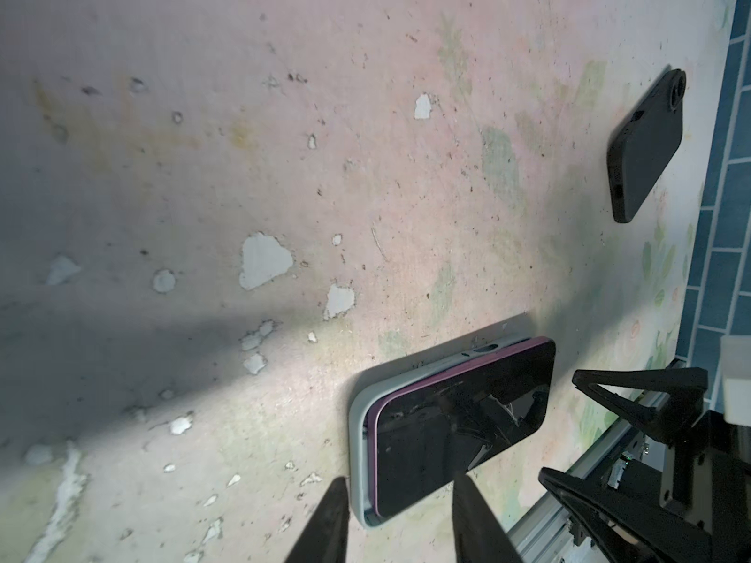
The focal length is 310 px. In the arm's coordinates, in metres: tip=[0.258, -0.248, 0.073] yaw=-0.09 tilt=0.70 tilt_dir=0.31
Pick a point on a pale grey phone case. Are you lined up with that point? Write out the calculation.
Pale grey phone case: pixel (357, 439)
Where the gripper would land, going straight down: (312, 406)
Gap right in the image ≈ 0.017 m
Gap up in the image ≈ -0.018 m
Image right, in the arm's axes = (cos(yaw), sin(yaw)) = (cos(-0.09), sin(-0.09)) = (0.996, -0.090)
Image up, in the arm's axes = (-sin(yaw), cos(yaw)) = (0.090, 0.996)
Move = gap right × image right + gap up × image up = 0.017 × (0.996, -0.090) + (-0.018) × (0.090, 0.996) = (0.015, -0.019) m
New position = tip + move = (0.258, -0.248) + (0.015, -0.019) = (0.273, -0.267) m
Length of the move = √(0.015² + (-0.019)²) = 0.024 m
Lined up (within 0.02 m)? 0.024 ≥ 0.02, so no
